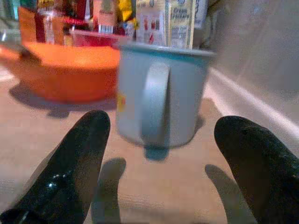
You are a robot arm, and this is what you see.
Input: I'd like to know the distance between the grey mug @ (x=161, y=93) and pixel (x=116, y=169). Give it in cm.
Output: roughly 6.1 cm
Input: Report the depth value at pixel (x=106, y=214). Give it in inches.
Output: It's 4.1 in away.
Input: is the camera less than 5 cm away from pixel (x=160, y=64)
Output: No
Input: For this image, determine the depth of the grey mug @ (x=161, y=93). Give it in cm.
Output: Around 11.5 cm.
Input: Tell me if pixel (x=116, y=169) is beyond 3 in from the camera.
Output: Yes
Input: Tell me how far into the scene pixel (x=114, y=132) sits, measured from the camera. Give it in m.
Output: Looks like 0.175 m.
